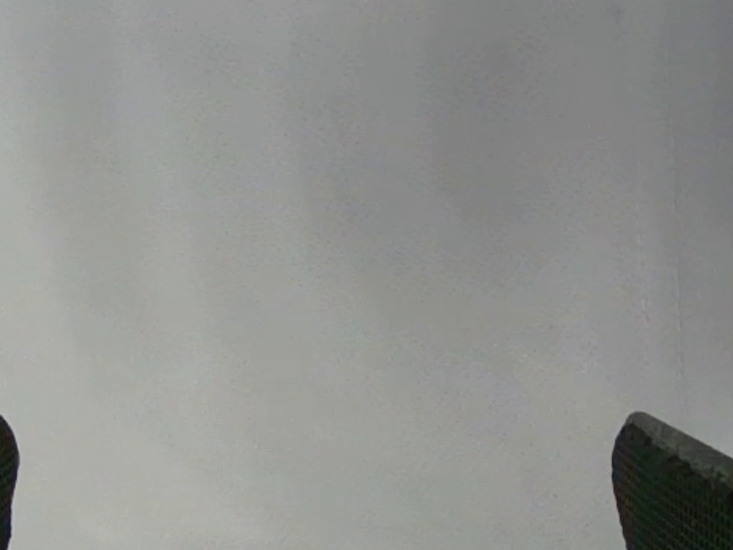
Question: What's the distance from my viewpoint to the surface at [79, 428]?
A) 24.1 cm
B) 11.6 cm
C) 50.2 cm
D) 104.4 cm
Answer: A)

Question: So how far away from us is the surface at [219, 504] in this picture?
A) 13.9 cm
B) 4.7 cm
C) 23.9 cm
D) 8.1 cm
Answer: C)

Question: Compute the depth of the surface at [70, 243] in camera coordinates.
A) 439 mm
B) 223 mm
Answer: B)

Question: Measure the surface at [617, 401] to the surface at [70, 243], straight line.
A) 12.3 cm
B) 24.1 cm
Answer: A)

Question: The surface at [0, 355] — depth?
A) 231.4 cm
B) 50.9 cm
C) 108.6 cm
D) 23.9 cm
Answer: D)

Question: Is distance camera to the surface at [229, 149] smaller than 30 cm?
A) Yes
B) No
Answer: A)

